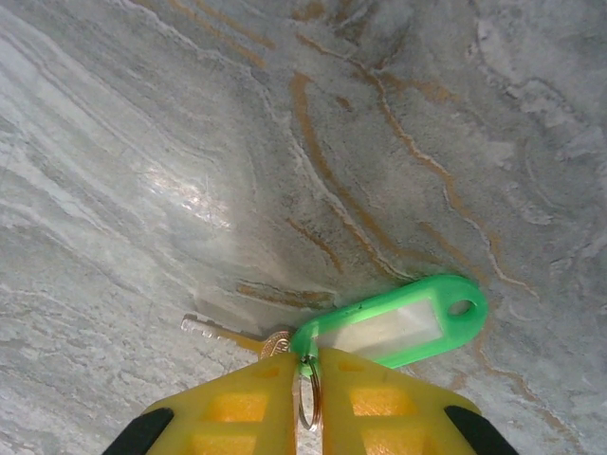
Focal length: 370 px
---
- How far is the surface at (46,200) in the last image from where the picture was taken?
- 8.4 cm
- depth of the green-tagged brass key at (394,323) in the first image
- 9.1 cm
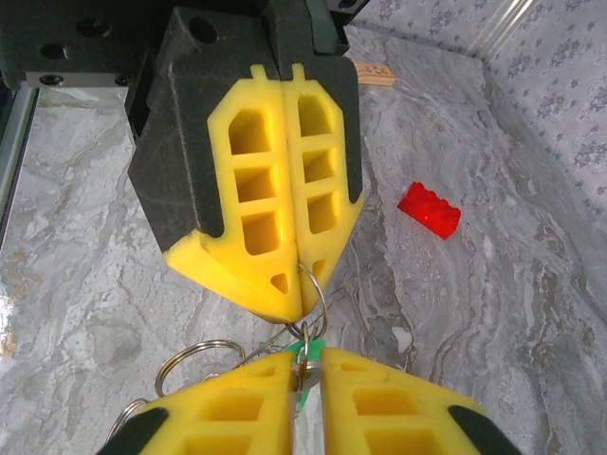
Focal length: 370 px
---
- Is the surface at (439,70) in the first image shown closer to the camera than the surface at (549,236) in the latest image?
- Yes
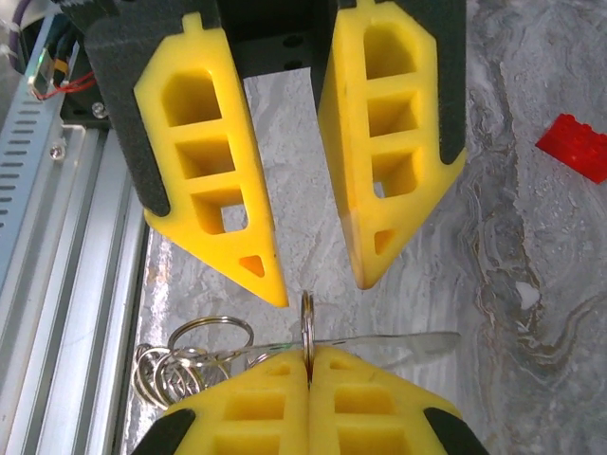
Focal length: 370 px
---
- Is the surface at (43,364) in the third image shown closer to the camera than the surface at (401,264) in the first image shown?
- No
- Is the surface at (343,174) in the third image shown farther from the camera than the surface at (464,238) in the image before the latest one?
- No
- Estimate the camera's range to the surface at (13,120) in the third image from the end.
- 7.6 cm
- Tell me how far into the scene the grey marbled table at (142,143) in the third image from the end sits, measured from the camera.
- 7.6 cm
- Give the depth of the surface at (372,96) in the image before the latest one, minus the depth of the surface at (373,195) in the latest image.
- 43.1 cm
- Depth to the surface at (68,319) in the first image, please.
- 9.9 cm
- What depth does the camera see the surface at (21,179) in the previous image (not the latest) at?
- 27.6 cm
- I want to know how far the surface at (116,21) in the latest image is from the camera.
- 7.2 cm
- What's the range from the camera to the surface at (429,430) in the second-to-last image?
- 5.8 cm
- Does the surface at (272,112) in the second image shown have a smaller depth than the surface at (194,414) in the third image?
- No
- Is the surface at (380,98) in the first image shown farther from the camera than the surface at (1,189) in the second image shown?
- No
